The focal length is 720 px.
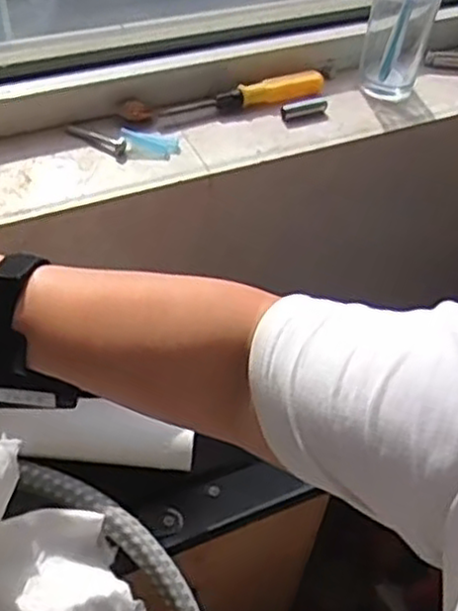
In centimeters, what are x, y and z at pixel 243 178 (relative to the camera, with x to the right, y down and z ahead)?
(1.2, -10.5, 59.1)

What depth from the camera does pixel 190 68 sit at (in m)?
0.62

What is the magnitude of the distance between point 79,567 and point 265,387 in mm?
272

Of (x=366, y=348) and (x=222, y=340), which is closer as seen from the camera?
(x=366, y=348)

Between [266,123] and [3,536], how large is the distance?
15.34 inches

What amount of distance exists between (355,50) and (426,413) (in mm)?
501

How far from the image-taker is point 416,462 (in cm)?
27.1

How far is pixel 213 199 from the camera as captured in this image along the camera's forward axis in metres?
0.58

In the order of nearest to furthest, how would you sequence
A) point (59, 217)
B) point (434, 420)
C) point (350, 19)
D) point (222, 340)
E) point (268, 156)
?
point (434, 420) < point (222, 340) < point (59, 217) < point (268, 156) < point (350, 19)

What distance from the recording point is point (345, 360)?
31.2 centimetres

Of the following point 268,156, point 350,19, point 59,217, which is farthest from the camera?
point 350,19

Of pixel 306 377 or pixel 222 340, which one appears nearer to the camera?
pixel 306 377

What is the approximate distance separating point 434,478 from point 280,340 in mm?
110

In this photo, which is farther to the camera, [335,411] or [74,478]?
[74,478]

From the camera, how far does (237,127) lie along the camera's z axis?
0.62m

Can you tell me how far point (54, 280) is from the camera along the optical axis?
1.360ft

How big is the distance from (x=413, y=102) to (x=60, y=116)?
322 millimetres

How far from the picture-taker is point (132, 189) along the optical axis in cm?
55.8

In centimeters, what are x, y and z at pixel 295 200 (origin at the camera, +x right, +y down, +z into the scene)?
(5.8, -9.2, 62.8)

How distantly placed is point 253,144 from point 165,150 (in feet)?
0.25

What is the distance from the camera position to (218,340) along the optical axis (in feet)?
1.22

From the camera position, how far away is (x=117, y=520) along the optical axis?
0.55 metres

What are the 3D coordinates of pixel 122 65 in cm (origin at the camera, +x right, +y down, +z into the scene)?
(-9.0, -20.3, 60.4)
